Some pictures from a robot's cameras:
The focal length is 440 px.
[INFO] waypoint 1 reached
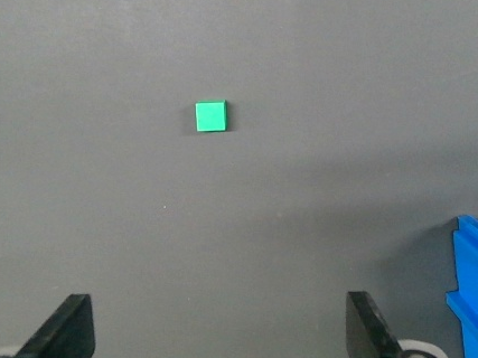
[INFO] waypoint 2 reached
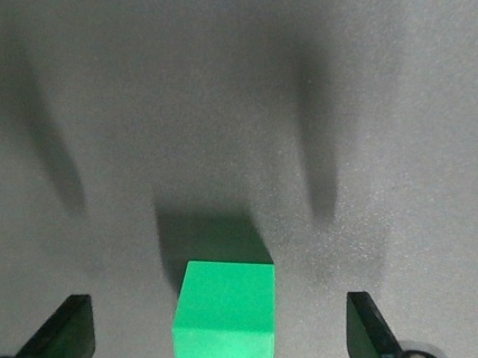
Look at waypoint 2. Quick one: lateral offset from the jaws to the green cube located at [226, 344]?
0.3 cm to the right.
